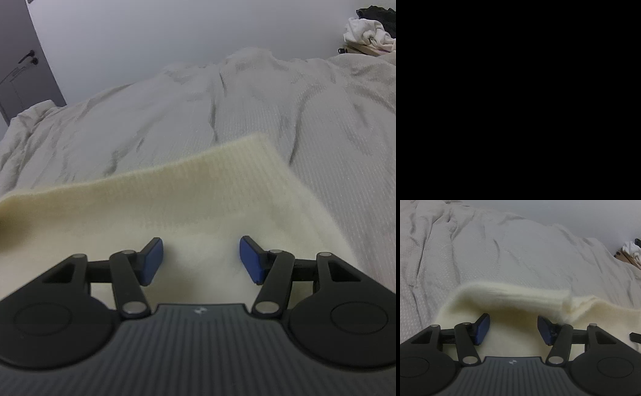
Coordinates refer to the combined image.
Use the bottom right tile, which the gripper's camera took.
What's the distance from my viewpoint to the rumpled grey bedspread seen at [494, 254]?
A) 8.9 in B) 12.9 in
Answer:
B)
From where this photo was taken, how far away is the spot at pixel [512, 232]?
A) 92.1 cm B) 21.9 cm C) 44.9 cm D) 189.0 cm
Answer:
C)
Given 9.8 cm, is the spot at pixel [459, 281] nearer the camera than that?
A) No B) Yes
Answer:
A)
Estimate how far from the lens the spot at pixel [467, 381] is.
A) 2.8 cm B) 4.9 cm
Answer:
B)
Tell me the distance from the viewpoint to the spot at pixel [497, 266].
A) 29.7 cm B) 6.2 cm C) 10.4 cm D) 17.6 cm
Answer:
A)
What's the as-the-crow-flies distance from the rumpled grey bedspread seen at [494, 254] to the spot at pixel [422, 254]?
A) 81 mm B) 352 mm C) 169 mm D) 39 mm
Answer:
C)
